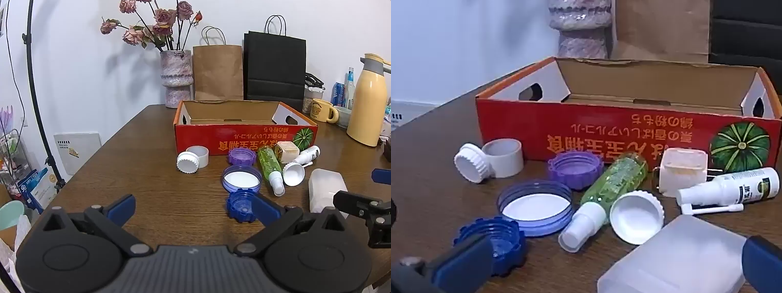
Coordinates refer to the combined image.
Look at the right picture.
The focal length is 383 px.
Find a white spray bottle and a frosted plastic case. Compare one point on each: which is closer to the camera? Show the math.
White spray bottle: pixel (730, 188), depth ≈ 32.7 cm
Frosted plastic case: pixel (671, 286), depth ≈ 19.7 cm
Compare the depths: 19.7 < 32.7
Closer: frosted plastic case
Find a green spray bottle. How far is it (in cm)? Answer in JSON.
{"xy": [606, 193], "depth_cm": 31.2}
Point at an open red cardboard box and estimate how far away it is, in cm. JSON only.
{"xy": [628, 132], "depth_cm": 38.4}
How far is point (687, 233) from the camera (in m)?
0.243
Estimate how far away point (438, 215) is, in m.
0.329
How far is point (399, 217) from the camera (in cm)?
32.4
